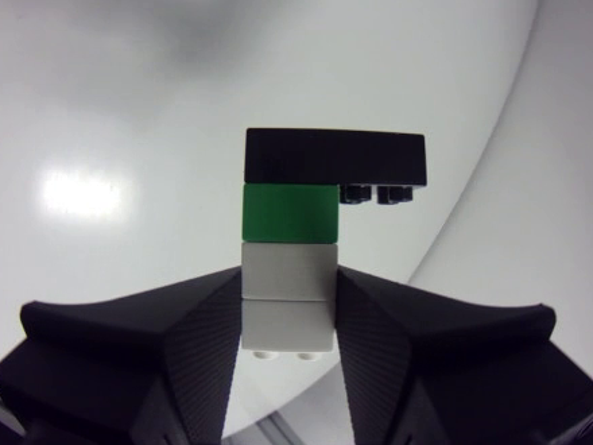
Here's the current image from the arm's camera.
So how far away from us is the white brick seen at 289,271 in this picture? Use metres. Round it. 0.10 m.
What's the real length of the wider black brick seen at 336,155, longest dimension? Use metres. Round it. 0.06 m.
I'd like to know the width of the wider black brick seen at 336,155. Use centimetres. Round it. 2 cm.
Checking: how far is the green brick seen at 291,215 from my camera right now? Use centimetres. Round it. 10 cm.
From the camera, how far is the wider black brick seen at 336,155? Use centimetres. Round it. 10 cm.
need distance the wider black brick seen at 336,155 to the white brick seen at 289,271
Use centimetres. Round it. 4 cm.
